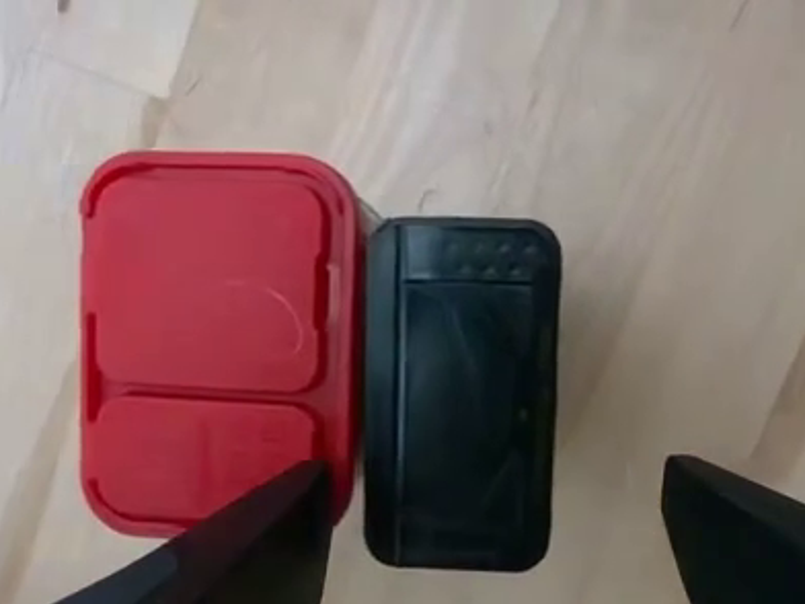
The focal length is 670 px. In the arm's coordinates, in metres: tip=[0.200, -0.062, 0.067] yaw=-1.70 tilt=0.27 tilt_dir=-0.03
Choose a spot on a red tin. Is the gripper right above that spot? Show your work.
Red tin: pixel (214, 340)
Going straight down, the gripper lands at: (490, 492)
Error right in the picture: about -0.044 m
Error up in the picture: about 0.026 m
Picture right, in the arm's axes = (cos(yaw), sin(yaw)) = (cos(-1.70), sin(-1.70)) = (-0.129, -0.992)
Picture up, in the arm's axes = (-sin(yaw), cos(yaw)) = (0.992, -0.129)
Move = error right * picture right + error up * picture up = -0.044 * (-0.129, -0.992) + 0.026 * (0.992, -0.129) = (0.031, 0.040) m
New position = tip + move = (0.200, -0.062) + (0.031, 0.040) = (0.231, -0.022) m
Distance to move = sqrt(0.031^2 + 0.040^2) = 0.051 m
Lined up (within 0.02 m)? 0.051 >= 0.02, so no
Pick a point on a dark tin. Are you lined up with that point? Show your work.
Dark tin: pixel (463, 391)
Going straight down, the gripper lands at: (490, 492)
Error right in the picture: about -0.004 m
Error up in the picture: about 0.018 m
Picture right, in the arm's axes = (cos(yaw), sin(yaw)) = (cos(-1.70), sin(-1.70)) = (-0.129, -0.992)
Picture up, in the arm's axes = (-sin(yaw), cos(yaw)) = (0.992, -0.129)
Move = error right * picture right + error up * picture up = -0.004 * (-0.129, -0.992) + 0.018 * (0.992, -0.129) = (0.018, 0.002) m
New position = tip + move = (0.200, -0.062) + (0.018, 0.002) = (0.218, -0.060) m
Distance to move = sqrt(0.018^2 + 0.002^2) = 0.018 m
Lined up (within 0.02 m)? 0.018 < 0.02, so yes
